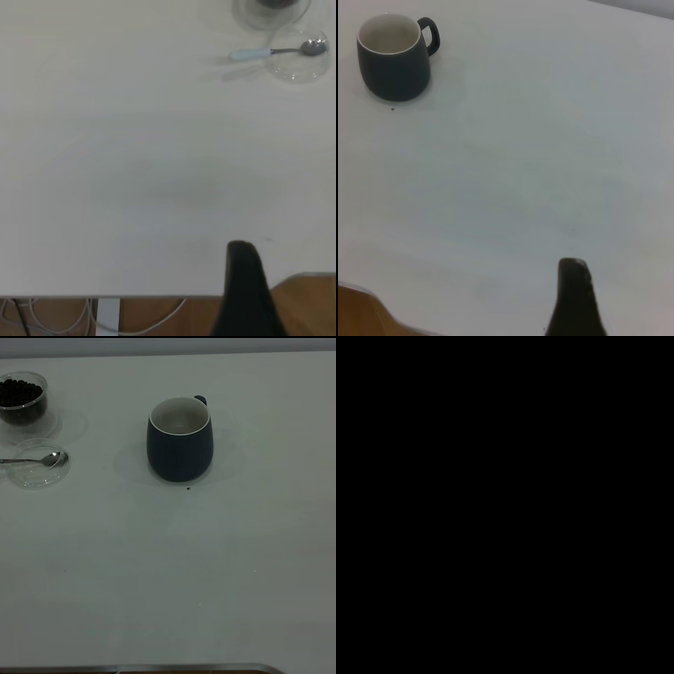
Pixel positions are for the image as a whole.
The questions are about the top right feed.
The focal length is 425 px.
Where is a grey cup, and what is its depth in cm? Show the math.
Location: (393, 59)
Opposite edges: (391, 101), (401, 15)
Size in pixels = √((401 − 391)² + (101 − 15)²) = 87 px
Actual size ≈ 11.4 cm
Depth = focal length × actual size ÷ size in pixels = 425 × 11.4 ÷ 87 = 55.7 cm
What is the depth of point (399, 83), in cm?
57.0
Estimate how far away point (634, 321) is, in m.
0.458
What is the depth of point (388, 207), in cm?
51.4
